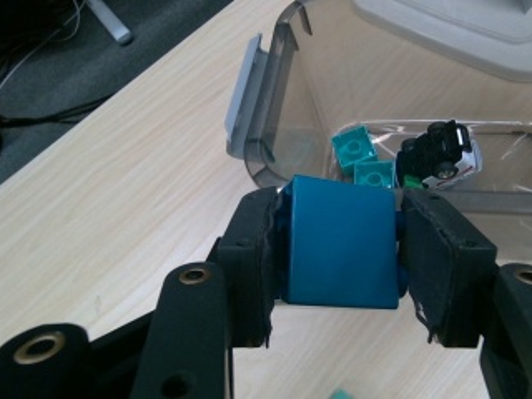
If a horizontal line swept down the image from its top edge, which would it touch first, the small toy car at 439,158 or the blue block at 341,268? the small toy car
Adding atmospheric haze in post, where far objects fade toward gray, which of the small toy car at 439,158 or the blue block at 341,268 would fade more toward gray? the small toy car
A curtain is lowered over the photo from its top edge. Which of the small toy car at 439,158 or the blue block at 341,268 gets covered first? the small toy car
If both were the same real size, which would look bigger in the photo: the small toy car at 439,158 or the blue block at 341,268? the blue block
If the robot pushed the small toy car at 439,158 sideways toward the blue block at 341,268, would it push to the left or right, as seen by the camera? left
